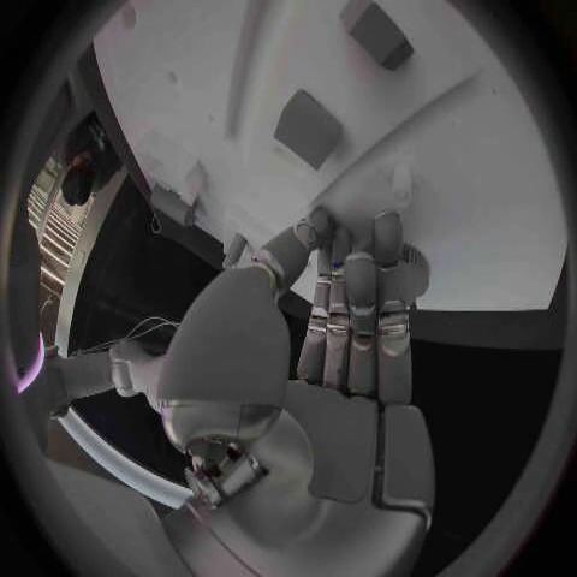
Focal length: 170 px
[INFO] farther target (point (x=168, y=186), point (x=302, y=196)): Point (x=168, y=186)
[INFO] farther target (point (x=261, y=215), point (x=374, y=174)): Point (x=261, y=215)
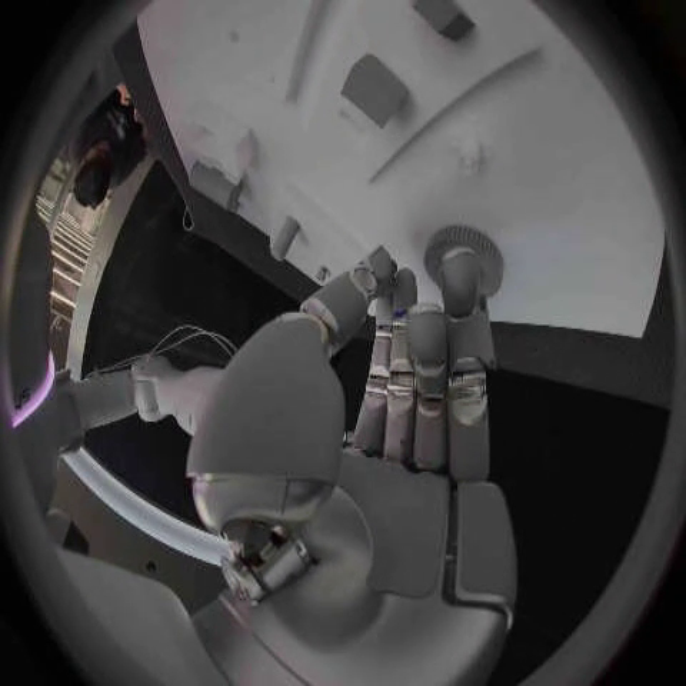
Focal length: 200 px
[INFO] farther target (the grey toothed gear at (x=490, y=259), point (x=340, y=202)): Point (x=340, y=202)
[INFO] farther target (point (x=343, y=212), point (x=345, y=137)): Point (x=343, y=212)
